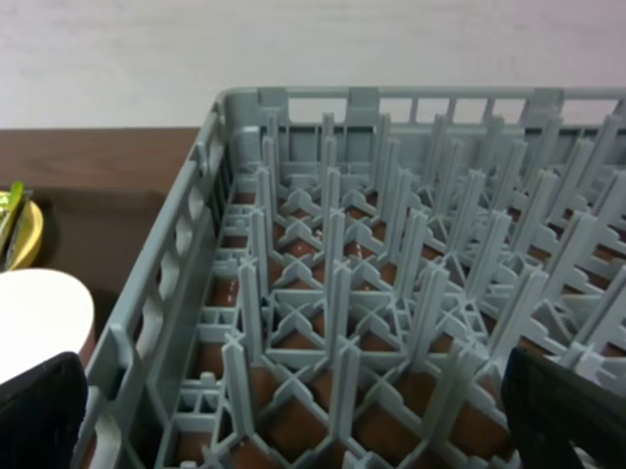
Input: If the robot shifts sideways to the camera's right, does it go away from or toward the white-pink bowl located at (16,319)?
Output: away from
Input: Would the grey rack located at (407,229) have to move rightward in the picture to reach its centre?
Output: no
